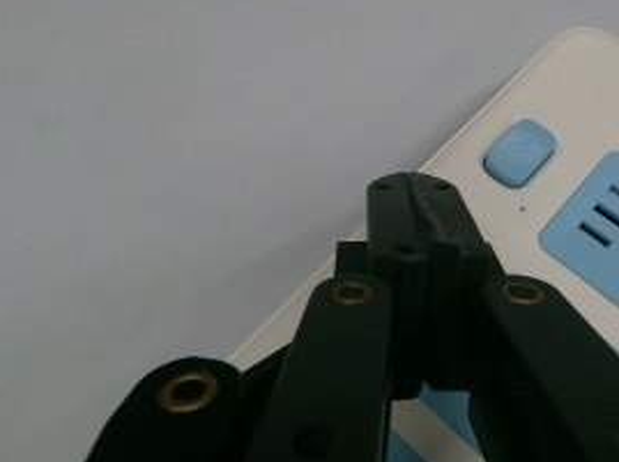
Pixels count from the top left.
How wide should I open the fingers to get around the blue button at pixel column 521, row 152?
Approximately 1.1 cm.
